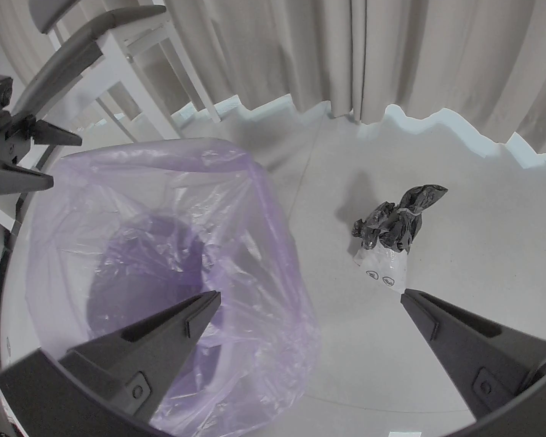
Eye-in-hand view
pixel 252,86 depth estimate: 21.8 in
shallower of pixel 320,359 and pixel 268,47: Pixel 320,359
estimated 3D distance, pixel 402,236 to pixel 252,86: 23.9 in
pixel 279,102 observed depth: 25.5 in
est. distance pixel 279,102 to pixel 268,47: 8.3 in
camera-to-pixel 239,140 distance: 24.0 in
